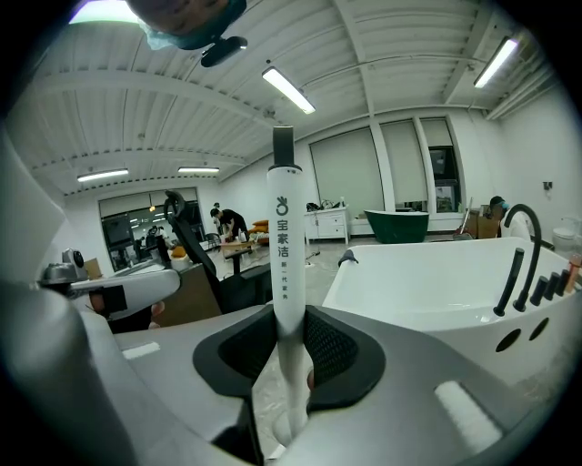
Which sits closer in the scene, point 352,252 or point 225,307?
point 225,307

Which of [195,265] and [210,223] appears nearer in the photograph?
[195,265]

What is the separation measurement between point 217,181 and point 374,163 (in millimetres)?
5160

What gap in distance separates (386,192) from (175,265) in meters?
3.37

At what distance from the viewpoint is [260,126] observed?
2396 mm

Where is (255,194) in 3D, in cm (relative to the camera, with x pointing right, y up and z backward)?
(-118.1, 133.8, -425.8)

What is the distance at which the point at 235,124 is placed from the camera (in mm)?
2099

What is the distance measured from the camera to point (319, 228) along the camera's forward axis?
112.74 inches

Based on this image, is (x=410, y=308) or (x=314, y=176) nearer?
(x=410, y=308)

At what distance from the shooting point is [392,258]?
739 mm

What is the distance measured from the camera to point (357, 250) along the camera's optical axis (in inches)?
33.65

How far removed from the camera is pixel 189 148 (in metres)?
2.35

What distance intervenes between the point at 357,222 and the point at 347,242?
587mm

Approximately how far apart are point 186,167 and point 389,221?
4.38m

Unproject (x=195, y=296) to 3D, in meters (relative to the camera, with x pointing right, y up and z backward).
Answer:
(-0.415, -0.262, -0.489)

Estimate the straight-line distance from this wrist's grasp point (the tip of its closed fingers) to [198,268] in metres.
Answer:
0.59

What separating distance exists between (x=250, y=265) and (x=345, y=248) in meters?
1.82

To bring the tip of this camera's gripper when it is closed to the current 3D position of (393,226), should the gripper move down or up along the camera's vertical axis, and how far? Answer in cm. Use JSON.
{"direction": "up", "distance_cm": 20.8}

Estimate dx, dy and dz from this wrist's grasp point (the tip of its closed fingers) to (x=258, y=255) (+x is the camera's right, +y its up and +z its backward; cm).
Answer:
(-72.7, -39.4, -289.5)

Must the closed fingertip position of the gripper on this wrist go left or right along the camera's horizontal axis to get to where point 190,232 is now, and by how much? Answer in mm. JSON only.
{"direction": "left", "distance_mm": 568}

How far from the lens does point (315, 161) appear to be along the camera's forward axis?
3113 millimetres

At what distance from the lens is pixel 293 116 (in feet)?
7.28

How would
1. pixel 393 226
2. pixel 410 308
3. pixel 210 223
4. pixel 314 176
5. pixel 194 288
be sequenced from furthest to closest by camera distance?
1. pixel 210 223
2. pixel 314 176
3. pixel 393 226
4. pixel 410 308
5. pixel 194 288

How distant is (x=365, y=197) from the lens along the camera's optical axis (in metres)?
2.79

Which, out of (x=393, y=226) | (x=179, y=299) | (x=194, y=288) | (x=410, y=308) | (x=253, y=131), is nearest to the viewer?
(x=179, y=299)

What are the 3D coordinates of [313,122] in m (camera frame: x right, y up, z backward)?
(0.489, 2.525, -2.519)

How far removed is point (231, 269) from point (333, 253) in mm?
1888
